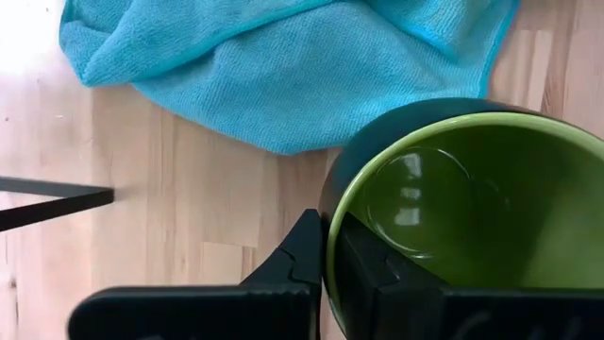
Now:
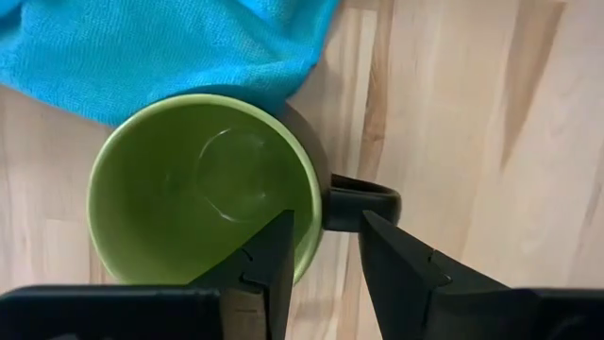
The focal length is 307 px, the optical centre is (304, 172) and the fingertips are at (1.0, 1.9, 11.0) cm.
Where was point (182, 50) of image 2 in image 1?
[354, 79]
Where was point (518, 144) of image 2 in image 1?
out of view
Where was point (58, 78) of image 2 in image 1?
[239, 110]
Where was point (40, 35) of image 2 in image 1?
[231, 72]
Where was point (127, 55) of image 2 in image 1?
[304, 86]
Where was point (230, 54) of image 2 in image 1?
[399, 81]
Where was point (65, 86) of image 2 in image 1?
[245, 117]
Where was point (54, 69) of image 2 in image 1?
[237, 102]
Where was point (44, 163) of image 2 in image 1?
[207, 190]
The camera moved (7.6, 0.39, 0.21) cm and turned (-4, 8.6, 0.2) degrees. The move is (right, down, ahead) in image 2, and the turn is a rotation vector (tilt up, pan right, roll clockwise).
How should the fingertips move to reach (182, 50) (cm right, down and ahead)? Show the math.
In image 1: (354, 79)
Lens distortion: small
Corrected for the turn = (354, 79) rotated by (4, -8.6, -0.2) degrees = (308, 56)
Parallax in x = 308 - 182 = 126 px
Pixels from centre = 308 - 304 = 4 px
Depth = (focal length * move right - pixels from centre * move ahead) / parallax = (307 * 7.6 - 4 * 0.21) / 126 = (2333.2 - 0.84) / 126 = 2332.36 / 126 = 18.5 cm
Right of the camera = (x - centre x) * depth / focal length = (182 - 304) * 18.5 / 307 = -7.4 cm
Down from the camera = (y - centre y) * depth / focal length = (50 - 172) * 18.5 / 307 = -7.4 cm
From the fingertips = (right, down, depth) - fingertips = (-7.4, -7.4, 18.5) - (1.0, 1.9, 11.0) = (-8.4, -9.3, 7.5) cm
Is that point where the fingertips would close? no
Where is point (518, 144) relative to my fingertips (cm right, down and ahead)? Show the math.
In image 1: out of view, so can't triangulate
Estimated depth ~ 21.6 cm
Right of the camera ~ 15.3 cm
Down from the camera ~ -2.0 cm
From the fingertips = (right, down, depth) - fingertips = (15.3, -2.0, 21.6) - (1.0, 1.9, 11.0) = (14.3, -3.9, 10.6) cm
Is that point where the fingertips would close? no
